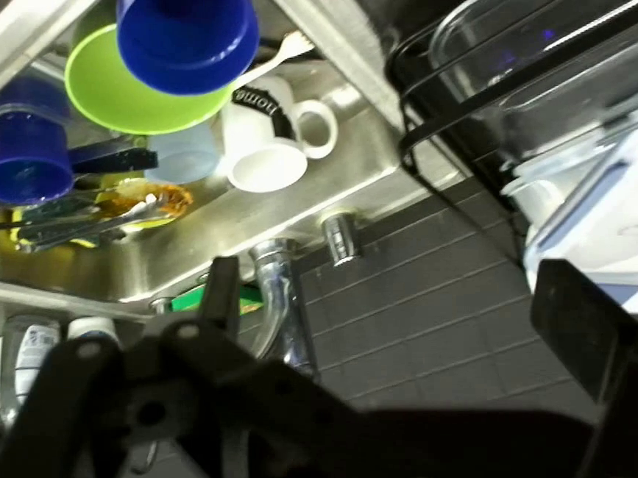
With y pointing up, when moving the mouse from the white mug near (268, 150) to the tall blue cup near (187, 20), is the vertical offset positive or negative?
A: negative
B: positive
B
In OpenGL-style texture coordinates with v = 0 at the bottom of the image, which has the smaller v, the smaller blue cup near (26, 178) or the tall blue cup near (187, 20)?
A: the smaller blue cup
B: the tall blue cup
A
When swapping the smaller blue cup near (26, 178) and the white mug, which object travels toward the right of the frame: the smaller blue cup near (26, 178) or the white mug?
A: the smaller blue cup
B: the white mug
A
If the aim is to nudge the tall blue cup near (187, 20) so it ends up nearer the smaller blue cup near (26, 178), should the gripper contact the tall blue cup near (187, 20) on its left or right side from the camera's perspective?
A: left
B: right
B
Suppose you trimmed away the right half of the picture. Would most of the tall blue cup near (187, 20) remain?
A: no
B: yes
B
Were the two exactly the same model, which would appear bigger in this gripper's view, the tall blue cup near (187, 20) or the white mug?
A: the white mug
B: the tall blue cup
B
